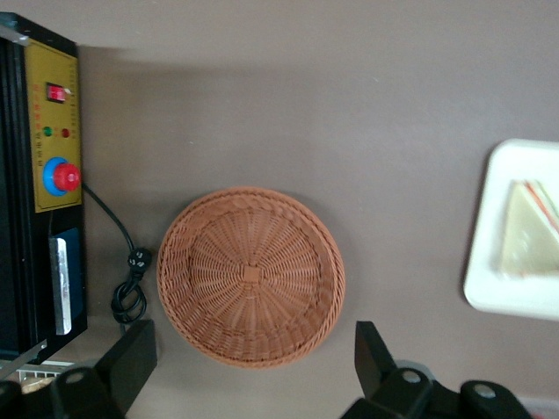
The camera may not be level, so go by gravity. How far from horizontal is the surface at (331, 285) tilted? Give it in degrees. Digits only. 63
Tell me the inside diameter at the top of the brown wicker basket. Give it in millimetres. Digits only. 272
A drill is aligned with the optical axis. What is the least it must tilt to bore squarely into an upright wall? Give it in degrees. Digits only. 79
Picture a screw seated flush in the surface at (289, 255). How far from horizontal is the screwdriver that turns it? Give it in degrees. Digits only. 89
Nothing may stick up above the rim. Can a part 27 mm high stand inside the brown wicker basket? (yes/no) yes
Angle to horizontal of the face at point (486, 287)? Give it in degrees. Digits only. 1
